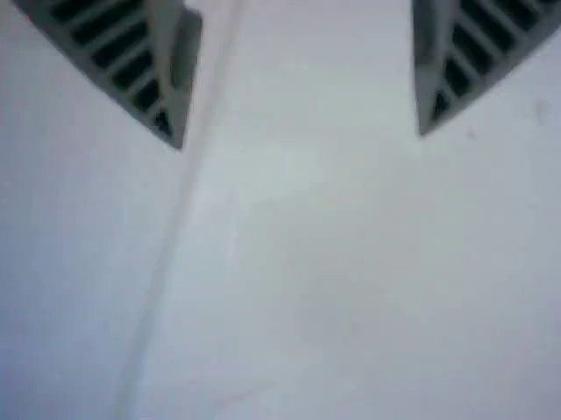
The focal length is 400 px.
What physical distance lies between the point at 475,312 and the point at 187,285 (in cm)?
12.1

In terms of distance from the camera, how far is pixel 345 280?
0.165 meters

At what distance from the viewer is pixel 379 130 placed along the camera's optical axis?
152mm

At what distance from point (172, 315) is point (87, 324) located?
37mm

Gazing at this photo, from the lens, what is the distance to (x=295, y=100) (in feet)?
0.493

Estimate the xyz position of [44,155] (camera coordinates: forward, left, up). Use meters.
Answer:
(0.156, 0.088, 0.019)

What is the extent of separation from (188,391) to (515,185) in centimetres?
16.1

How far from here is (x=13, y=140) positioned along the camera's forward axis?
15.5cm

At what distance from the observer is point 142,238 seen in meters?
0.163

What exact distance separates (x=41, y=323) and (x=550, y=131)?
0.720 ft

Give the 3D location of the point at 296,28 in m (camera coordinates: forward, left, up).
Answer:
(0.145, -0.009, 0.064)

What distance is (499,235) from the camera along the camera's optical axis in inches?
6.31

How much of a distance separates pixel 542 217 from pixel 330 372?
10.8 cm

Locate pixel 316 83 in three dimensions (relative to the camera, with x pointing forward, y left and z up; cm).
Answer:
(14.9, -1.7, 4.5)

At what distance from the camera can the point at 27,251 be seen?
0.165 m

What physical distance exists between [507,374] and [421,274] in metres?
0.062

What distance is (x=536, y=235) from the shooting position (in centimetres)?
16.0

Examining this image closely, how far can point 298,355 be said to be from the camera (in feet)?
0.567
